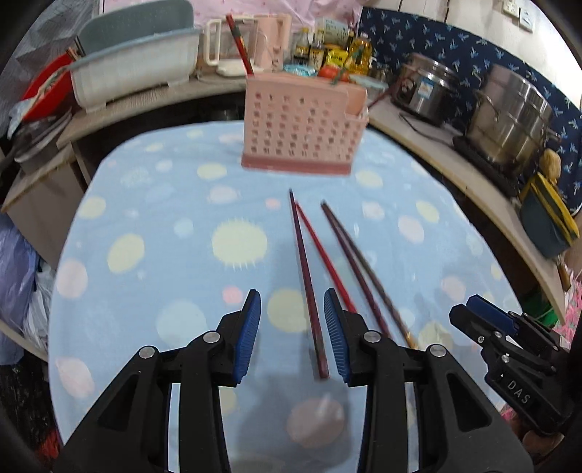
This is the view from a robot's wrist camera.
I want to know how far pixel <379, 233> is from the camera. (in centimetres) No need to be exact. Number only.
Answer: 29
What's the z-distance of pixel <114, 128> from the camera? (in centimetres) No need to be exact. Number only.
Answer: 40
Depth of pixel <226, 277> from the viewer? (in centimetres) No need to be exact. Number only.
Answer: 21
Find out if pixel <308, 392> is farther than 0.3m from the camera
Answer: no
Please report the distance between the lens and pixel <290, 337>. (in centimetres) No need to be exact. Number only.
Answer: 19
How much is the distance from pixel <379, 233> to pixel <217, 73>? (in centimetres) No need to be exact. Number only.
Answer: 72
